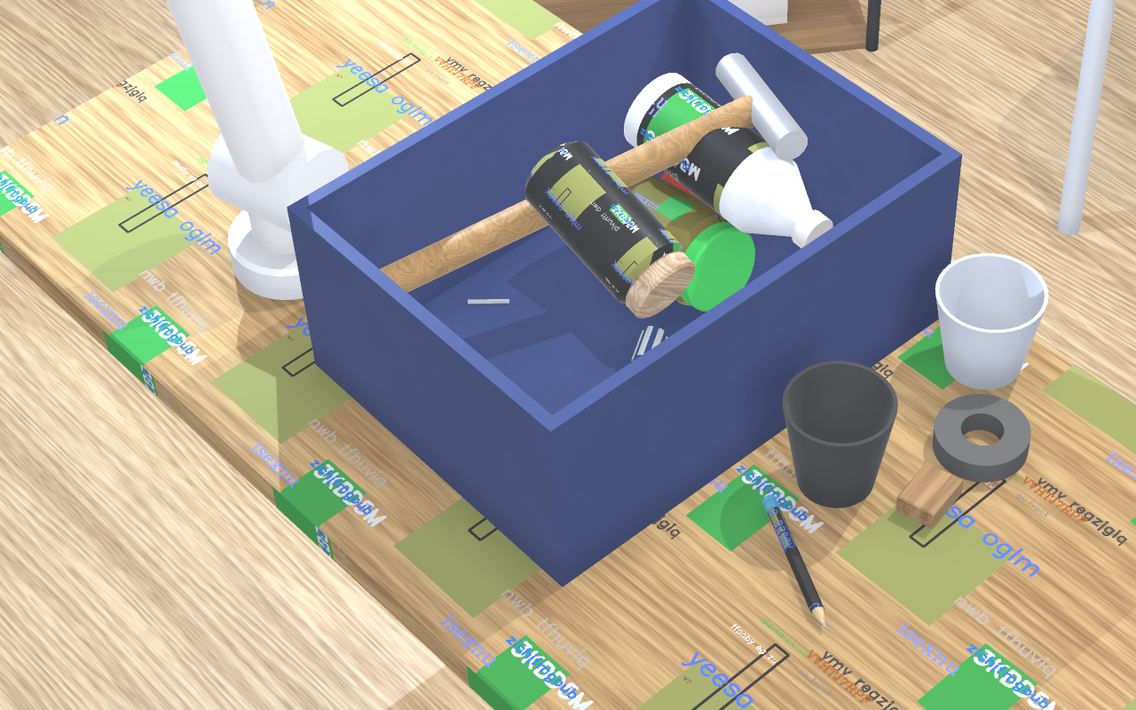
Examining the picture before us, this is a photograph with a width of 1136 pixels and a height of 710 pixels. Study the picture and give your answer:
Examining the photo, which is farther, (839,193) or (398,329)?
(839,193)

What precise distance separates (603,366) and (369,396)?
184 millimetres

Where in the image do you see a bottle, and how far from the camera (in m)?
(727, 164), 1.758 m

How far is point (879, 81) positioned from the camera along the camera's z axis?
10.408 ft

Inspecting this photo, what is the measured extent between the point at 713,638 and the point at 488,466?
0.202 m

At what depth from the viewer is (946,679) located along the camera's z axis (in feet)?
5.295

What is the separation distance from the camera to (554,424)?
5.129 ft

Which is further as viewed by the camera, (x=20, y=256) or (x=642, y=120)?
(x=20, y=256)

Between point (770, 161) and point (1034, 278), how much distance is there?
0.723 ft

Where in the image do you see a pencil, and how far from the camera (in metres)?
(794, 558), 1.679 metres

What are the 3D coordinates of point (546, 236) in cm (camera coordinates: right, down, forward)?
(-1.8, -9.8, 192.8)

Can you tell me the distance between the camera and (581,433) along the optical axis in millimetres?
1587

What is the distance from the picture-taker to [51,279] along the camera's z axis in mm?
1924

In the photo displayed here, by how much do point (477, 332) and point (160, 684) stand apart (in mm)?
865

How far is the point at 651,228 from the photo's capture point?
1.687m

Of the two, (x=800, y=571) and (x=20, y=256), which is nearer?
(x=800, y=571)

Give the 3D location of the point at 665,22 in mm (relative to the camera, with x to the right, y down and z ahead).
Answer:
(79, -269, 1889)

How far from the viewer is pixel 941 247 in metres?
1.785

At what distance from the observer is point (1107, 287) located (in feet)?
9.475
